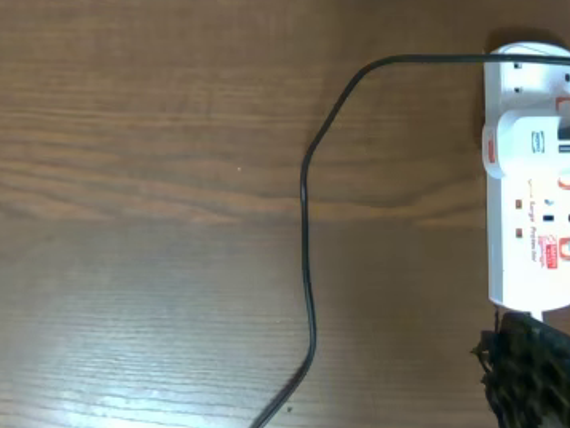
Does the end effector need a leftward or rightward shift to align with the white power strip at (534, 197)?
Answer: Right
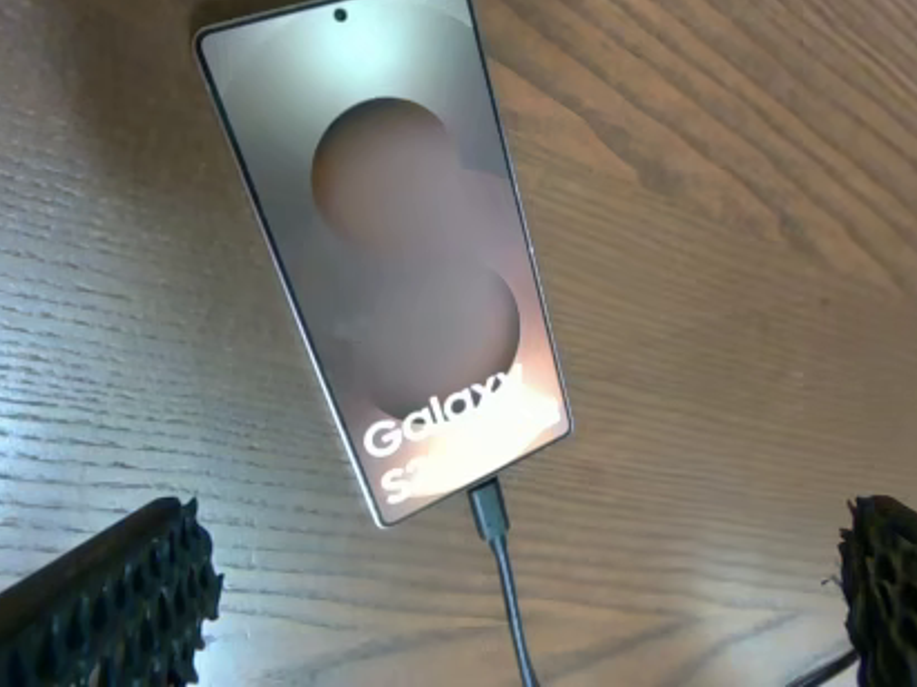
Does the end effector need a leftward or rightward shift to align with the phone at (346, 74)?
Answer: Left
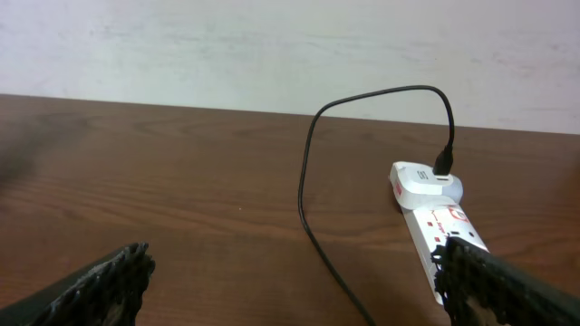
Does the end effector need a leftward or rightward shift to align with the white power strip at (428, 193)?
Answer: Right
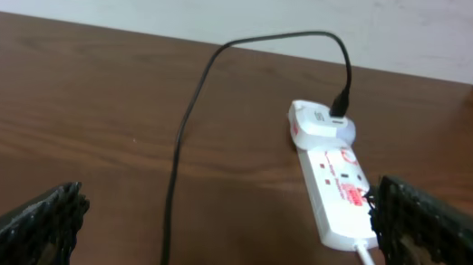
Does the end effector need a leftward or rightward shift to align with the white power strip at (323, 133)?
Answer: Right
